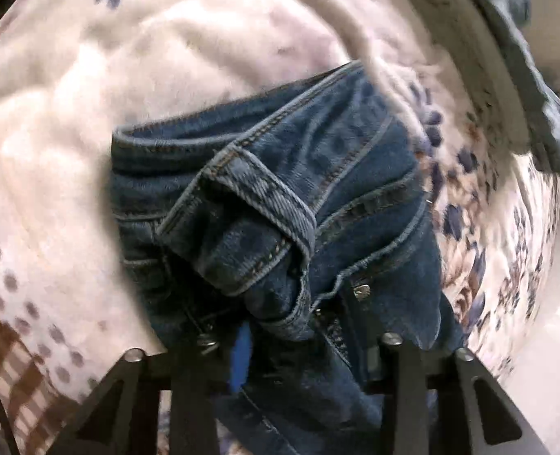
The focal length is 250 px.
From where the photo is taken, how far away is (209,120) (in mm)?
104

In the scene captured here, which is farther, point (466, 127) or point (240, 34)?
point (466, 127)

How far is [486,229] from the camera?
0.24 meters

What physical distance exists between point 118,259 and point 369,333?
0.373 ft

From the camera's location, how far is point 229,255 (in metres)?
0.08

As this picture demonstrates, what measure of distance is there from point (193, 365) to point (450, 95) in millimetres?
318

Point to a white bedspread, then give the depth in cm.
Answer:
[132,90], 9.9 cm

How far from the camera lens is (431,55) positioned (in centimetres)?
18.8

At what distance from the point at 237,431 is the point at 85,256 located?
0.14m

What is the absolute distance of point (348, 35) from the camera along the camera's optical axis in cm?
14.7

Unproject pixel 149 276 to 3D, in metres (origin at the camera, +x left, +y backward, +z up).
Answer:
(0.060, -0.102, -0.022)

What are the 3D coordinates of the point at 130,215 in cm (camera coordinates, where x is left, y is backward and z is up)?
(6.5, -9.5, 0.5)

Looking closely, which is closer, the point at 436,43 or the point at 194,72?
the point at 194,72

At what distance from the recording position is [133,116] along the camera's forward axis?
10.1 cm

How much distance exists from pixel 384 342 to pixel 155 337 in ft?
0.36

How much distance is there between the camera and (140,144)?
9.0 cm

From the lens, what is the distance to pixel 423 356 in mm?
65
